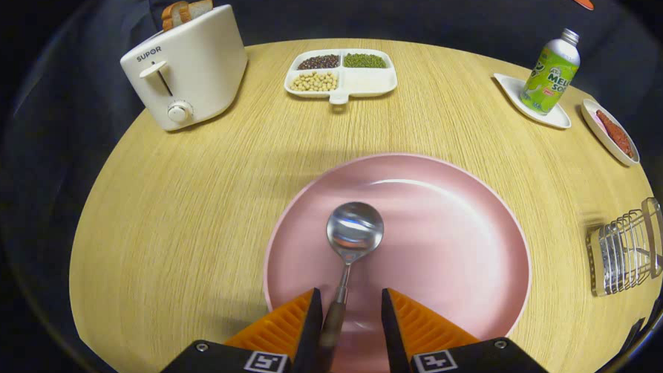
The depth of pixel (396, 35) is forty-eight centimetres.
Pixel (506, 126) has a depth from the camera of twenty-seven centimetres.
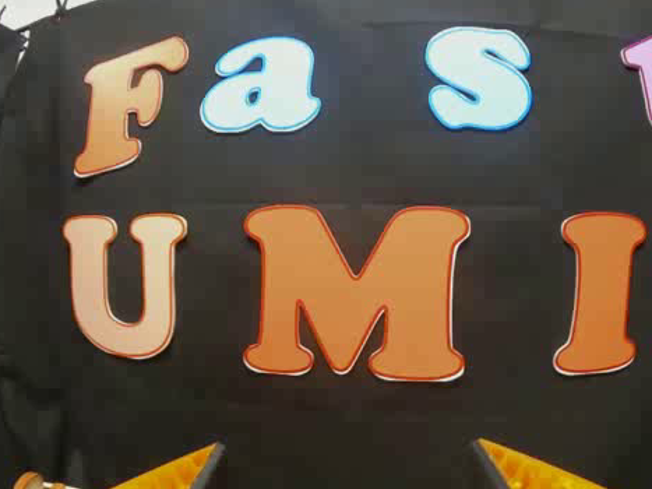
The depth of pixel (164, 299) is seventy-eight centimetres.
Pixel (306, 421) has a depth from the camera of seventy centimetres.
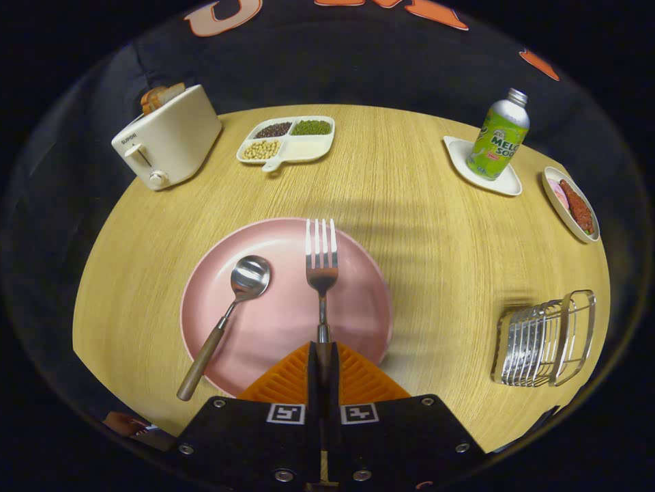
The depth of pixel (382, 377) is nine centimetres.
Pixel (196, 350) has a depth from the camera of seventeen centimetres.
